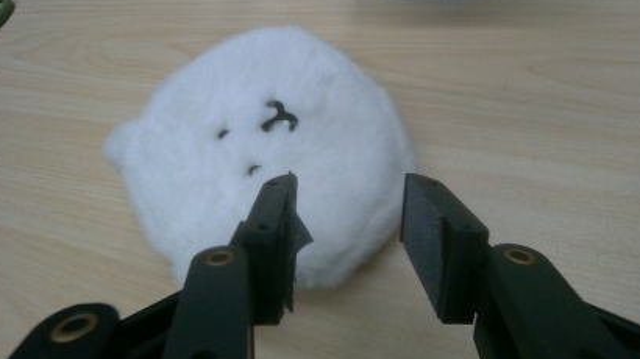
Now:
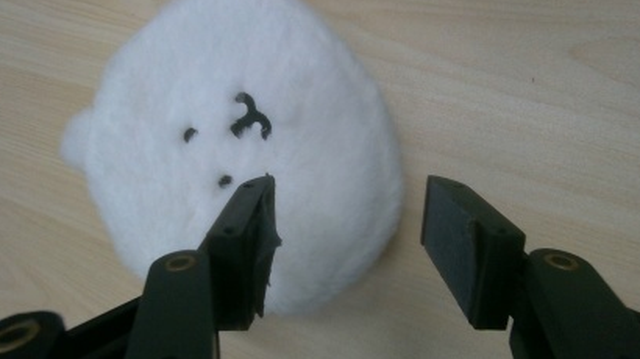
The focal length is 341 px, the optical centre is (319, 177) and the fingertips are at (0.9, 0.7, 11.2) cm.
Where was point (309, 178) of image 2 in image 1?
[330, 161]
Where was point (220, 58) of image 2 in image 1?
[256, 74]
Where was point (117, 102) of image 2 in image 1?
[164, 109]
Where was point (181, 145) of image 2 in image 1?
[216, 140]
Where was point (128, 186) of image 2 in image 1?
[164, 172]
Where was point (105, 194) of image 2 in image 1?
[140, 177]
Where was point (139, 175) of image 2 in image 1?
[175, 163]
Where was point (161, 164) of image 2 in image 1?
[196, 155]
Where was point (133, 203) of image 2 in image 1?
[166, 185]
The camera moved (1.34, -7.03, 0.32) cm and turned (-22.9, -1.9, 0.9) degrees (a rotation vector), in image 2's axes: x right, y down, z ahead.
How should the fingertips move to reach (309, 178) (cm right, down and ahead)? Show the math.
Same point in image 1: (330, 161)
Lens distortion: small
Corrected for the turn = (330, 161) rotated by (22.9, 1.9, -0.9) degrees = (342, 13)
Parallax in y = 13 - 178 = -165 px
Pixels from centre = 13 - 177 = -164 px
Depth = (focal length × move down - pixels from centre × move ahead) / parallax = (341 × (-7.03) - (-164) × 0.32) / (-165) = (-2397.23 - (-52.48)) / (-165) = -2344.75 / (-165) = 14.2 cm
Right of the camera = (x - centre x) × depth / focal length = (309 - 319) × 14.2 / 341 = -0.4 cm
Down from the camera = (y - centre y) × depth / focal length = (178 - 177) × 14.2 / 341 = 0.0 cm
From the fingertips = (right, down, depth) - fingertips = (-0.4, 0.0, 14.2) - (0.9, 0.7, 11.2) = (-1.3, -0.7, 3.0) cm
Is that point where the fingertips would close? no
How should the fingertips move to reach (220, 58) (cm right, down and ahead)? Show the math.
Same point in image 1: (256, 74)
Lens distortion: small
Corrected for the turn = (256, 74) rotated by (22.9, 1.9, -0.9) degrees = (251, -103)
Parallax in y = -103 - 58 = -161 px
Pixels from centre = -103 - 177 = -280 px
Depth = (focal length × move down - pixels from centre × move ahead) / parallax = (341 × (-7.03) - (-280) × 0.32) / (-161) = (-2397.23 - (-89.6)) / (-161) = -2307.63 / (-161) = 14.3 cm
Right of the camera = (x - centre x) × depth / focal length = (220 - 319) × 14.3 / 341 = -4.2 cm
Down from the camera = (y - centre y) × depth / focal length = (58 - 177) × 14.3 / 341 = -5.0 cm
From the fingertips = (right, down, depth) - fingertips = (-4.2, -5.0, 14.3) - (0.9, 0.7, 11.2) = (-5.1, -5.7, 3.1) cm
Is that point where the fingertips would close? no
